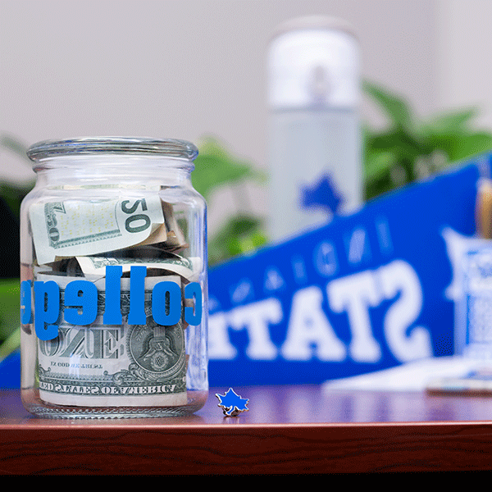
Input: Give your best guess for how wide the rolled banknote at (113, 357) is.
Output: 0.073 metres or so.
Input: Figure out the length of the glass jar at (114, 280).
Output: I'd guess 0.140 metres.
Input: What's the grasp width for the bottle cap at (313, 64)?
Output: 0.081 metres, roughly.
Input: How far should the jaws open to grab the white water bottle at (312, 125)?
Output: Roughly 0.069 metres.
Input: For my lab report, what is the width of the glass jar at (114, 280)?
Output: Maybe 0.093 metres.
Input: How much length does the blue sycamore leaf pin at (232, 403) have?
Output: It measures roughly 0.018 metres.
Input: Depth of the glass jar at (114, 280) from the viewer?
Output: It's 0.473 metres away.
